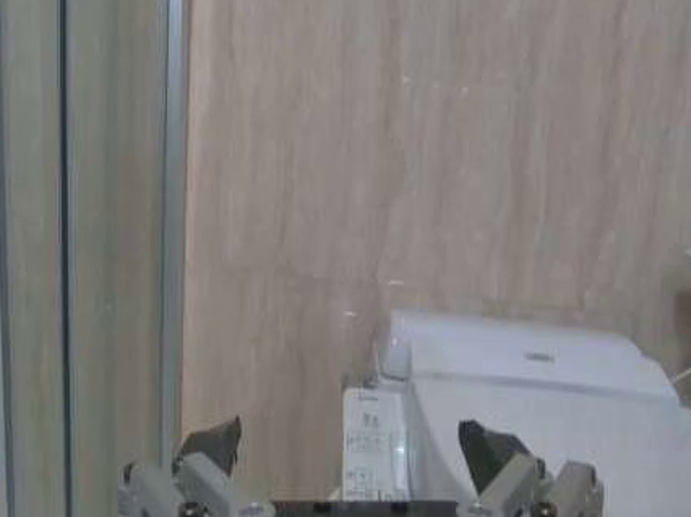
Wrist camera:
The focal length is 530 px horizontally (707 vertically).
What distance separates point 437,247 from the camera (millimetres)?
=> 1021
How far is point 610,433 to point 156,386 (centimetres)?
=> 70.3
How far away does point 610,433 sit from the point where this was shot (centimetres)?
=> 65.6
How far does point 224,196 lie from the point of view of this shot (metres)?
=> 0.986
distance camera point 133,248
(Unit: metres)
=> 0.834
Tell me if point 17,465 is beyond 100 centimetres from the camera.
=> no
